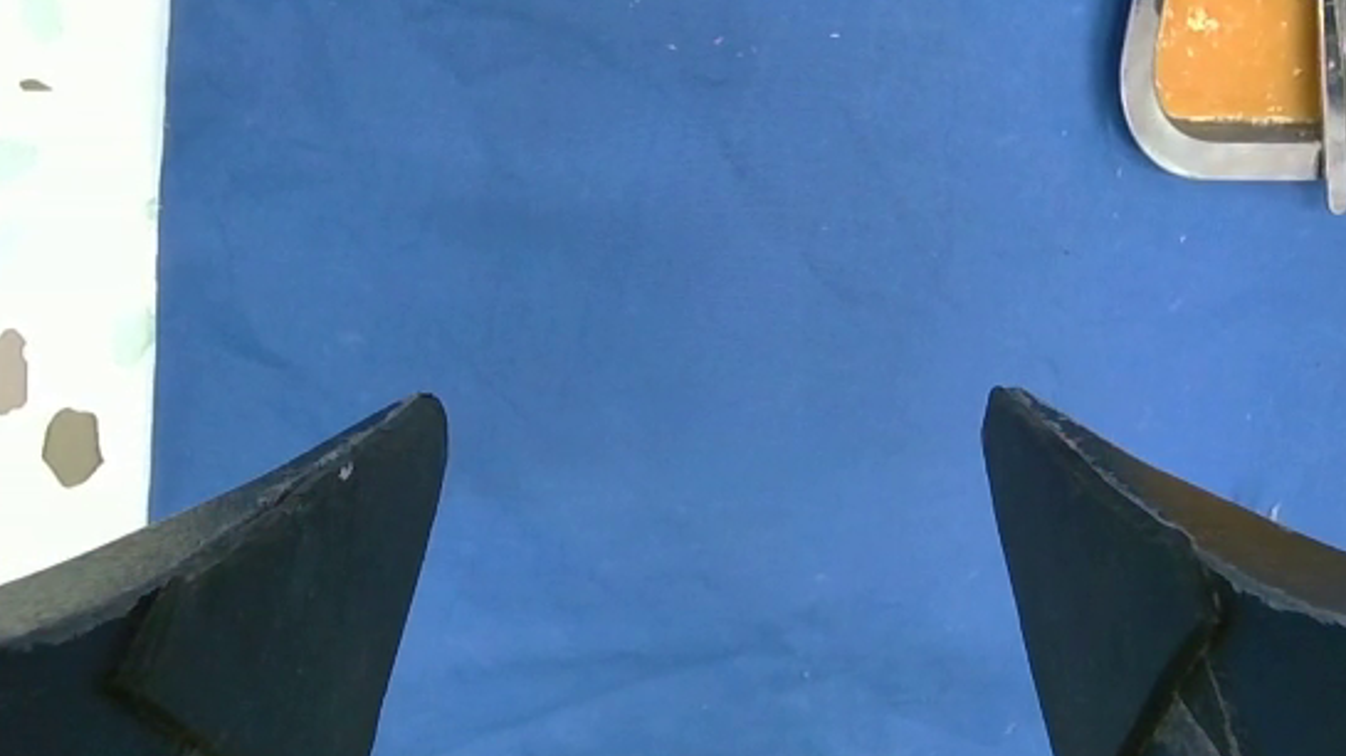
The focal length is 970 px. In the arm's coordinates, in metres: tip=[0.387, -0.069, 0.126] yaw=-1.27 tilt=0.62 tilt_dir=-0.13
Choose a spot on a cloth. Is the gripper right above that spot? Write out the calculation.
Cloth: at (650, 1)
Where the gripper would land: (610, 224)
Gap right in the image ≈ 0.011 m
Gap up in the image ≈ 0.056 m
Image right, in the arm's axes = (cos(yaw), sin(yaw)) = (cos(-1.27), sin(-1.27)) = (0.296, -0.955)
Image up, in the arm's axes = (-sin(yaw), cos(yaw)) = (0.955, 0.296)
Move = gap right × image right + gap up × image up = 0.011 × (0.296, -0.955) + 0.056 × (0.955, 0.296) = (0.057, 0.006) m
Target = tip + move = (0.387, -0.069) + (0.057, 0.006) = (0.444, -0.063) m
Length of the move = √(0.057² + 0.006²) = 0.057 m
Lined up (within 0.02 m)? 0.057 ≥ 0.02, so no
